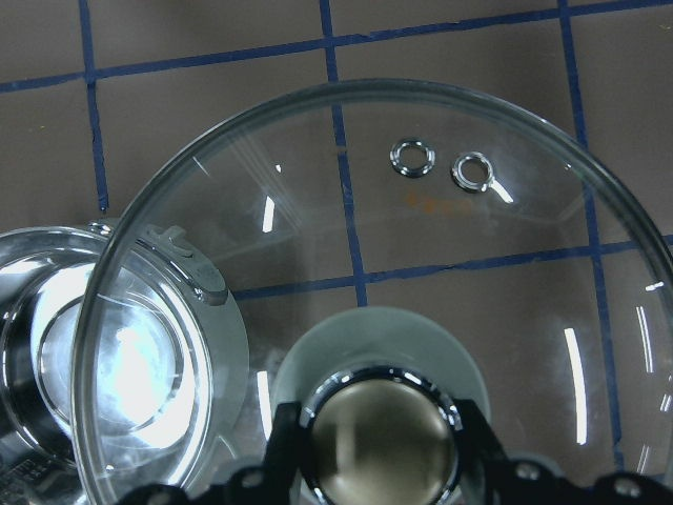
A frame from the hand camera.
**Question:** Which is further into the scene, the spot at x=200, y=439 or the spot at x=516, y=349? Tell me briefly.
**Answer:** The spot at x=516, y=349, by depth.

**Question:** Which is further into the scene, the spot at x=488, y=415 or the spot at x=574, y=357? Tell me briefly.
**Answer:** The spot at x=574, y=357, by depth.

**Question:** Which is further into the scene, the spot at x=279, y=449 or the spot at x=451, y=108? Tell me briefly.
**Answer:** The spot at x=451, y=108, by depth.

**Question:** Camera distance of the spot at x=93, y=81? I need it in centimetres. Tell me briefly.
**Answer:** Maybe 49.1 cm.

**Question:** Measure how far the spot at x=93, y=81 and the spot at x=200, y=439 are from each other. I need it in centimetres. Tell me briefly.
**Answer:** Somewhere around 36.6 cm.

